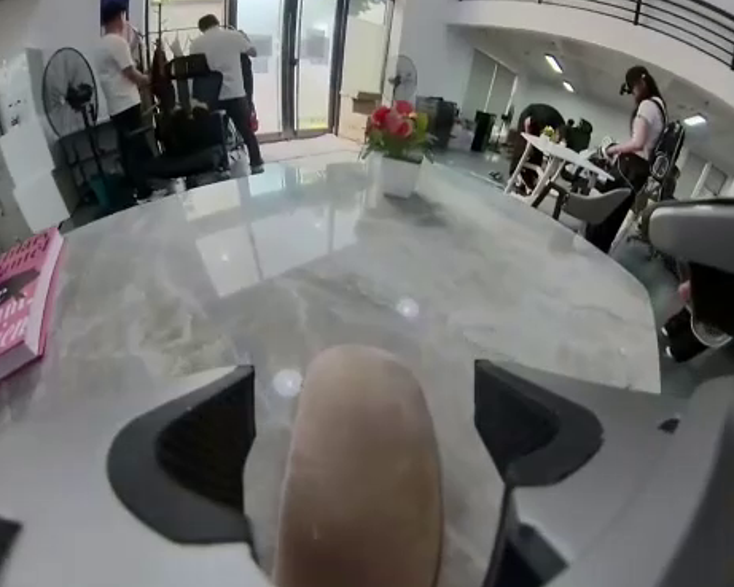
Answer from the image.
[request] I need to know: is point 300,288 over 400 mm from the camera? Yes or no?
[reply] No
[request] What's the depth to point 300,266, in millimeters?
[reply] About 256 mm.
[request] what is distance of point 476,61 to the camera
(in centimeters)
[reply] Roughly 343.1 cm.
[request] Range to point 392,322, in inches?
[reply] I'd say 8.7 in.
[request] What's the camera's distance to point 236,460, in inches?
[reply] Estimated at 3.4 in.
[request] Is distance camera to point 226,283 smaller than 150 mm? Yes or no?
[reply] No
